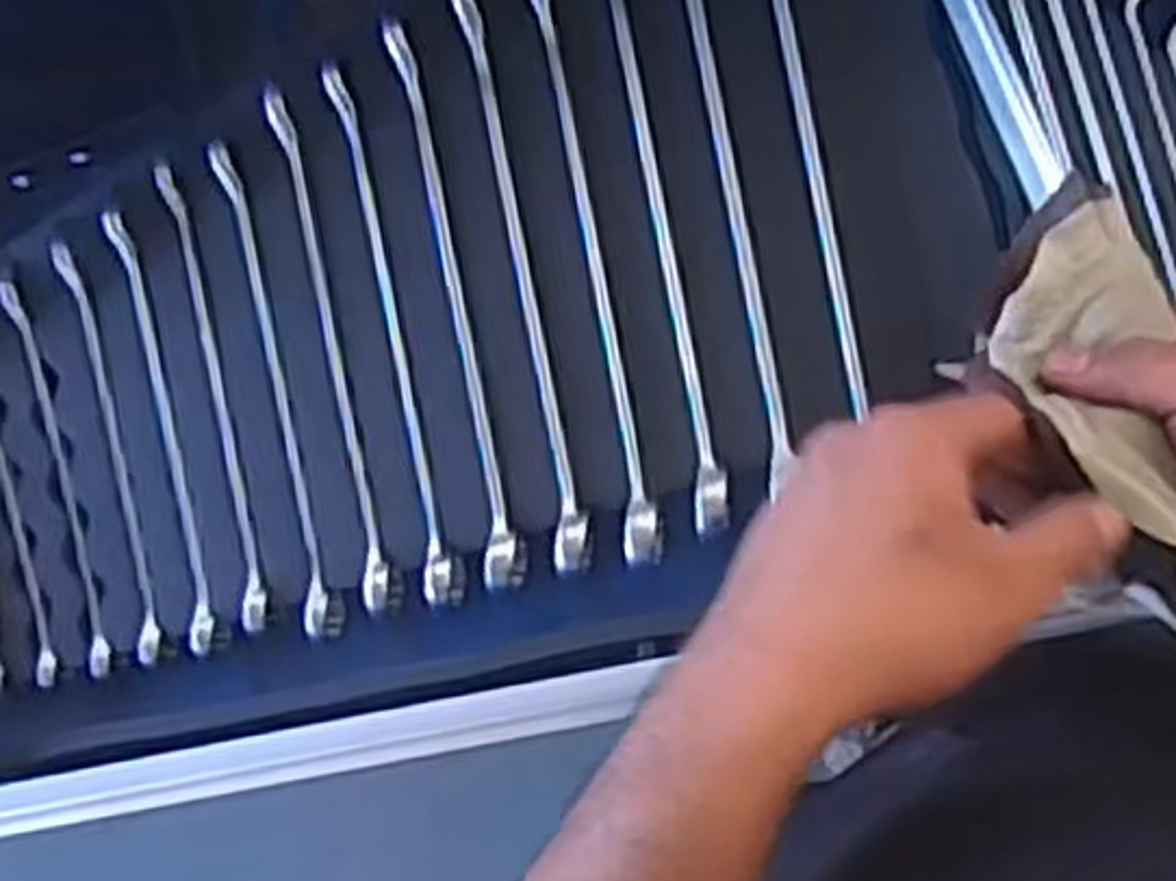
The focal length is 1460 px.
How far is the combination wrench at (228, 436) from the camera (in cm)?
59.1
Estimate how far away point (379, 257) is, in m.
0.575
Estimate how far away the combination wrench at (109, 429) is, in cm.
59.5
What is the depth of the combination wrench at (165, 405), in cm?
59.2
